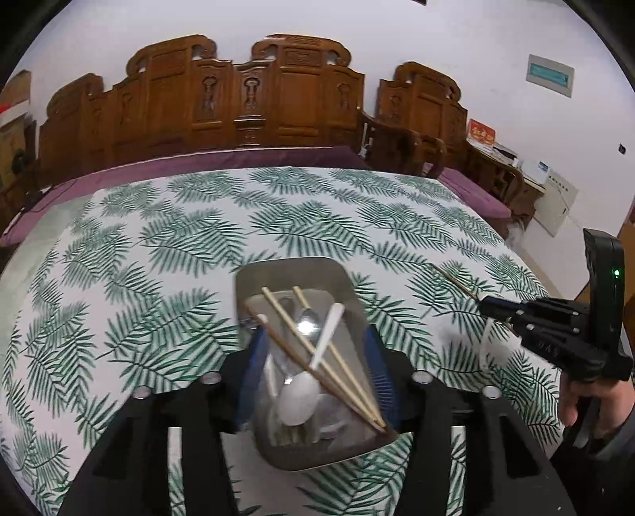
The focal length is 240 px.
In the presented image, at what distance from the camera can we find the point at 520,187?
953 millimetres

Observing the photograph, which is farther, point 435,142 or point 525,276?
point 435,142

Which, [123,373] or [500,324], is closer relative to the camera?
[123,373]

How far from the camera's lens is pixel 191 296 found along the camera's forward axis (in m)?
0.28

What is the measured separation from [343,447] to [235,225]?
364 mm

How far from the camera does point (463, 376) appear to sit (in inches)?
9.47

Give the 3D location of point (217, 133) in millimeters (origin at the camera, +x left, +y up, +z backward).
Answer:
(500, 682, -1009)

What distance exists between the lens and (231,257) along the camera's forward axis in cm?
34.4

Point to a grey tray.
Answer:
(286, 266)

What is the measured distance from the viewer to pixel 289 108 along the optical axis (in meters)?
1.04

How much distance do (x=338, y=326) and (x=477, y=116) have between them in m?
1.90

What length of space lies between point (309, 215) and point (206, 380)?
39.7 centimetres

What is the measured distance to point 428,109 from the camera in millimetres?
1160

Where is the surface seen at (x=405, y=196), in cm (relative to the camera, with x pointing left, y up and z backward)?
(-22.7, 19.0, -58.4)

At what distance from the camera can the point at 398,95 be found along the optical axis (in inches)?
43.44

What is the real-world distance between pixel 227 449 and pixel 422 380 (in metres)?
0.19

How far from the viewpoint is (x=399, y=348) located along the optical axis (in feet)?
0.87

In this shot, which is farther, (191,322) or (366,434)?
(191,322)

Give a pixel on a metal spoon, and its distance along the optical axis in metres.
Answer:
(308, 318), 0.263 metres
